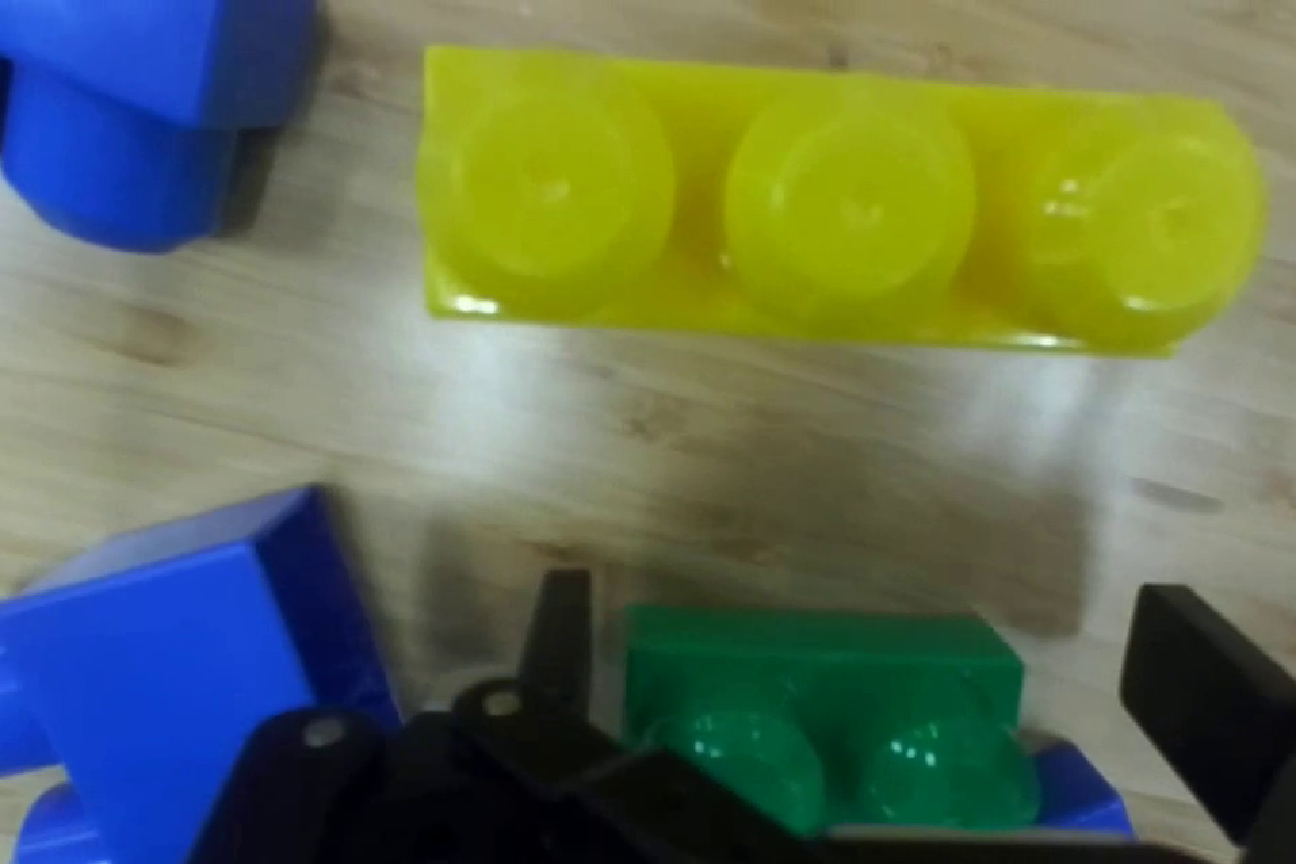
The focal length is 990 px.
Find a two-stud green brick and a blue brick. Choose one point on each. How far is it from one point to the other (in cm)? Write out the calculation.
Two-stud green brick: at (843, 713), depth ~ 14.9 cm
Blue brick: at (114, 675), depth ~ 13.5 cm
Difference in the image plane ~ 10.1 cm
Depth difference = 14.9 - 13.5 = 1.4 cm
Straight-line distance = sqrt(difference in the image plane**2 + depth difference**2) = sqrt(10.1**2 + 1.4**2) = 10.2 cm
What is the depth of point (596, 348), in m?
0.157
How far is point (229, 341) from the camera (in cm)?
15.4
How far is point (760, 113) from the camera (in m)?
0.099
